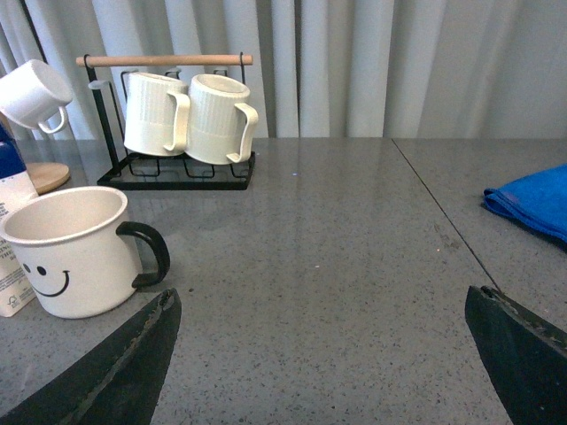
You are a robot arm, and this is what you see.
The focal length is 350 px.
To reach the cup at (73, 251), the hand has to go left.
The picture puts the cup at (73, 251) at a depth of 10.5 inches.
